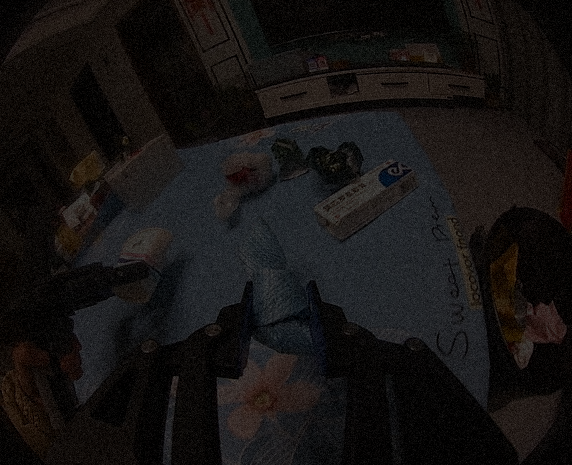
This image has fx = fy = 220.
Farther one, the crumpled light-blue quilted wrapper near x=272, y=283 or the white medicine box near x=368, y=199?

the white medicine box

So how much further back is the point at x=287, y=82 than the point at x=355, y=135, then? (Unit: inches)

43.0 in behind.

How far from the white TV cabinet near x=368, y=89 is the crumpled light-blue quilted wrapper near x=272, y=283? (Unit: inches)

roughly 72.0 in

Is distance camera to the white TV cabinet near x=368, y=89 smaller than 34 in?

No.

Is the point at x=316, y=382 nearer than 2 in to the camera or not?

No.

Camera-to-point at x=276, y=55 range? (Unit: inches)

Around 53.4 in.

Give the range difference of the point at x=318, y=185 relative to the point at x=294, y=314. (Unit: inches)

Around 7.5 in deeper.

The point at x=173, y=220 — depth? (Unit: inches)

I'd say 14.5 in.

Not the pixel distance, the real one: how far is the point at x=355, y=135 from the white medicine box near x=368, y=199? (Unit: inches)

Close to 8.4 in.

